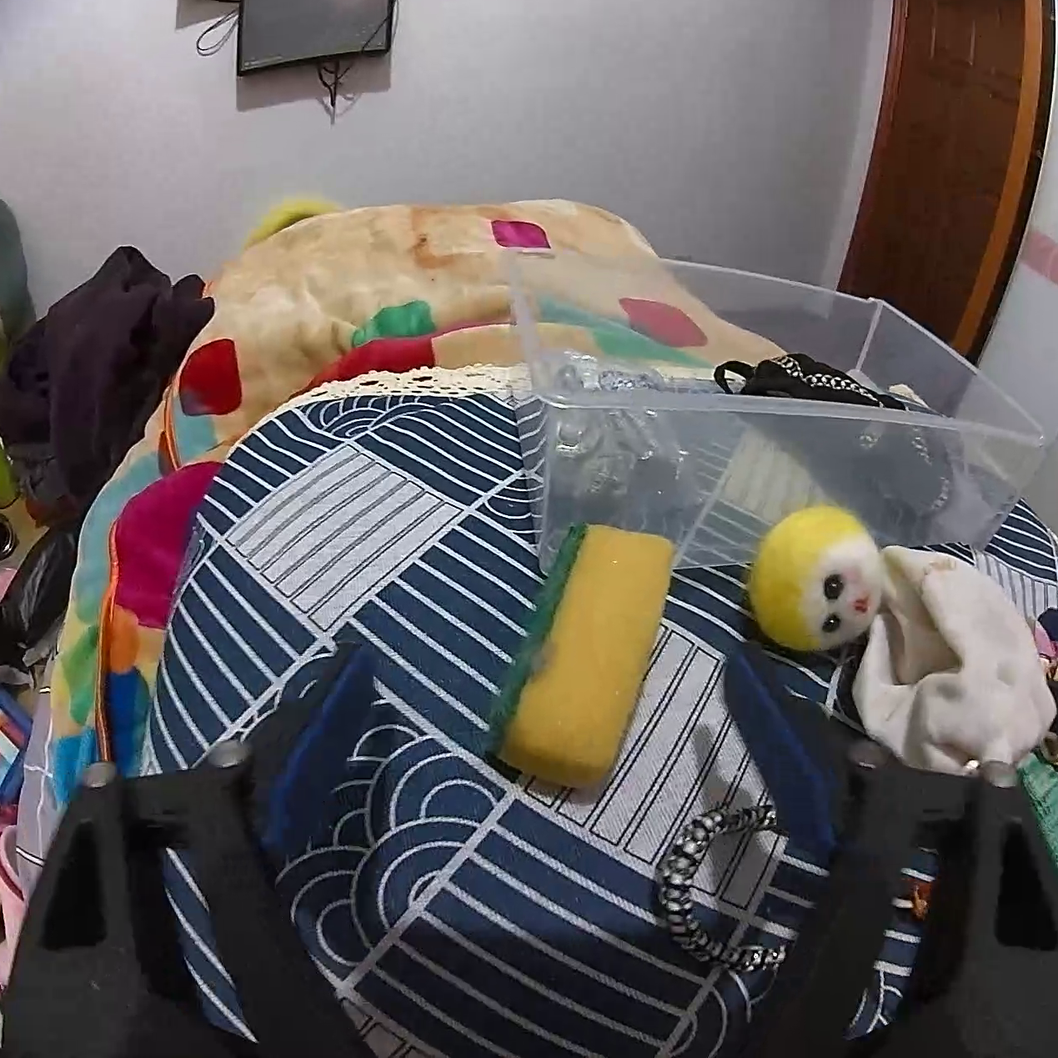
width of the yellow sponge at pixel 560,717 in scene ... 30 mm
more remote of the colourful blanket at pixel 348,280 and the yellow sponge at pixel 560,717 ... The colourful blanket
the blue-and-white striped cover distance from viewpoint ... 98 mm
